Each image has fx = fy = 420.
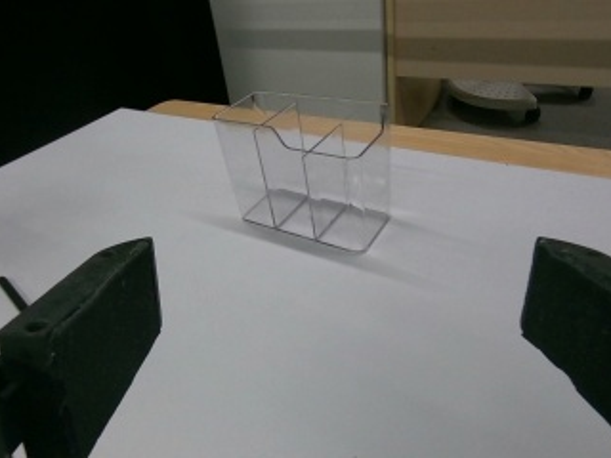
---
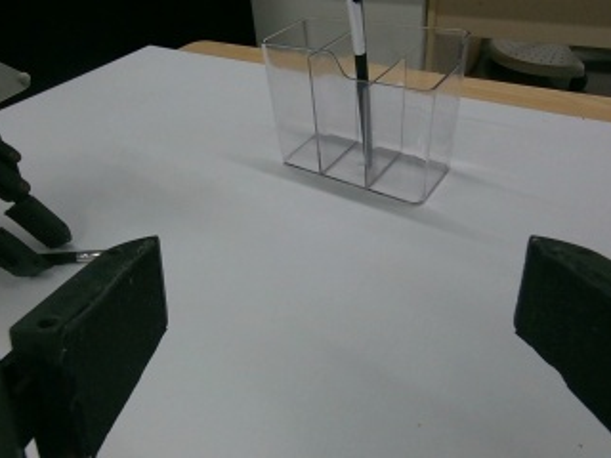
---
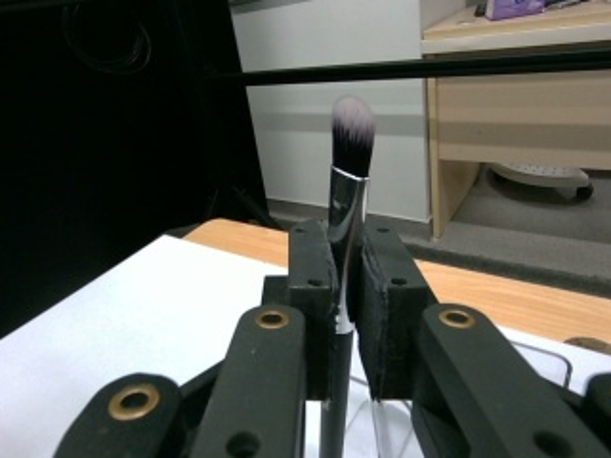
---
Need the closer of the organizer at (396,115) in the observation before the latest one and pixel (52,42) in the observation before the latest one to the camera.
It's the organizer at (396,115) in the observation before the latest one.
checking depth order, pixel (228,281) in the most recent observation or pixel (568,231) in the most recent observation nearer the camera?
Should be pixel (228,281) in the most recent observation.
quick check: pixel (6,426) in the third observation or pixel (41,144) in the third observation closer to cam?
Pixel (6,426) in the third observation sits closer.
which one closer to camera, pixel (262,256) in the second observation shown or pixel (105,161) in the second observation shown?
Looks like pixel (262,256) in the second observation shown.
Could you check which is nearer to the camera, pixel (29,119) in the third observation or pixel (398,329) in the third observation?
Pixel (398,329) in the third observation, it seems.
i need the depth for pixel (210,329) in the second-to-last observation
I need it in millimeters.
It's about 234 millimeters away.
